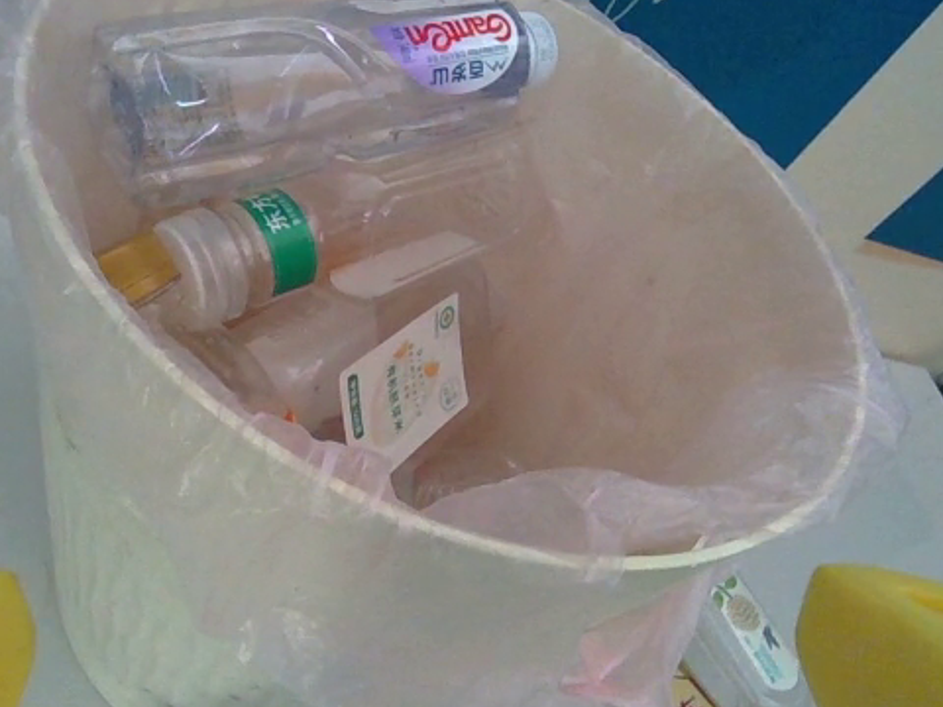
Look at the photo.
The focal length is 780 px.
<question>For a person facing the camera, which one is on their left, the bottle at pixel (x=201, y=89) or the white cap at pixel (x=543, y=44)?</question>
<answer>the white cap</answer>
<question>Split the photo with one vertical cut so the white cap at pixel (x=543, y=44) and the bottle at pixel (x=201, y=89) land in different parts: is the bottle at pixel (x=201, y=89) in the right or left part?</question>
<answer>left</answer>
